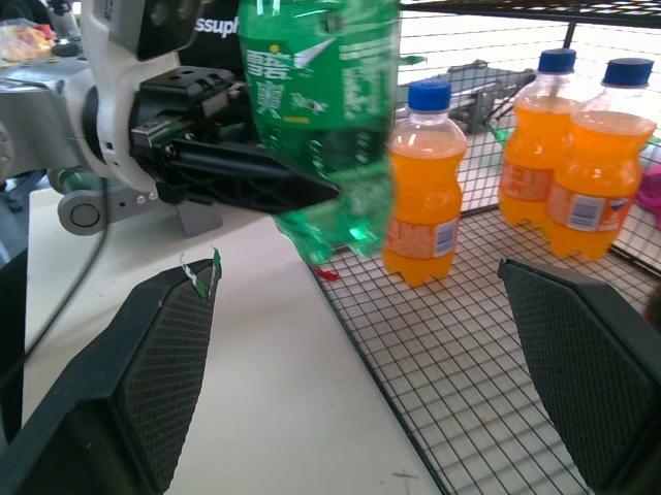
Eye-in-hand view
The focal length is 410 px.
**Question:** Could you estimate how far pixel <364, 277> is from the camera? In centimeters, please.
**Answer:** About 35.7 centimeters.

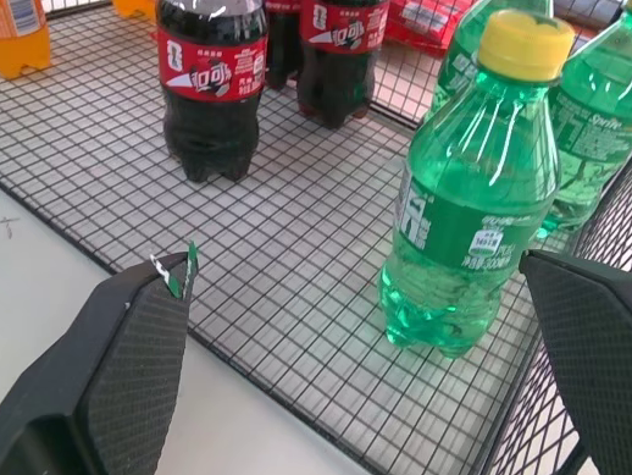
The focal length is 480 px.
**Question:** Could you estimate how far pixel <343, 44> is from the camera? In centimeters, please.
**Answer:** About 34.0 centimeters.

